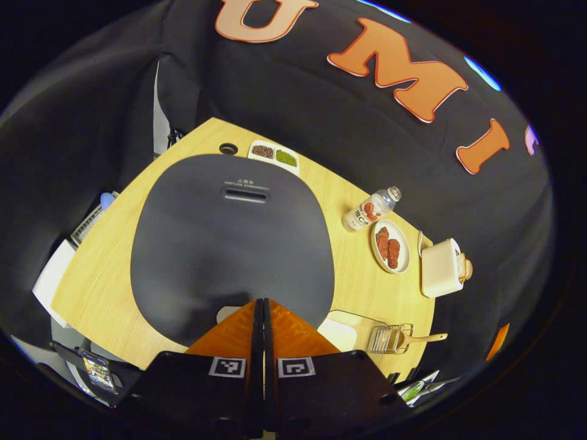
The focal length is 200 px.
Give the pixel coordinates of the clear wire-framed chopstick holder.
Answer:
(388, 339)

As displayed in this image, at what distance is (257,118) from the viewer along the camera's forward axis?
2.042 ft

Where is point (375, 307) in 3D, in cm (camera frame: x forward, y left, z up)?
(45.7, -23.9, -26.8)

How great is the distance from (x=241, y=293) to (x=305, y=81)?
626mm

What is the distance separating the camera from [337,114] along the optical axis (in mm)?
520

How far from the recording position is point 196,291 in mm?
142

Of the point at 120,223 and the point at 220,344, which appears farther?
the point at 120,223

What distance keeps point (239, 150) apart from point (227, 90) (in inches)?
12.38

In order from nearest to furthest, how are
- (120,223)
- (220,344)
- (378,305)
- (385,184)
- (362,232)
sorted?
(220,344)
(120,223)
(378,305)
(362,232)
(385,184)

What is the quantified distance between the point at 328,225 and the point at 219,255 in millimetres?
404

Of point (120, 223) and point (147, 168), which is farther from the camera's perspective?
point (147, 168)

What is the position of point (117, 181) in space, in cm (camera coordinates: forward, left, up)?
(67.2, 88.2, 23.4)

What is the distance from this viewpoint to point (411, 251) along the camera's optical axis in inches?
26.31

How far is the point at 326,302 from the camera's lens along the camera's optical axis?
7.74 inches

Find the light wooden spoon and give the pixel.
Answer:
[420,338]

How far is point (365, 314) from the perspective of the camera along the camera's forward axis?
431 millimetres

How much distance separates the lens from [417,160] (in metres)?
0.532

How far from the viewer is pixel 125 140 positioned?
1.863 ft

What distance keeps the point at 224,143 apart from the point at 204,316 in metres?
0.553

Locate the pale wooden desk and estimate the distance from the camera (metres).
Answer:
(99,287), 0.203 metres
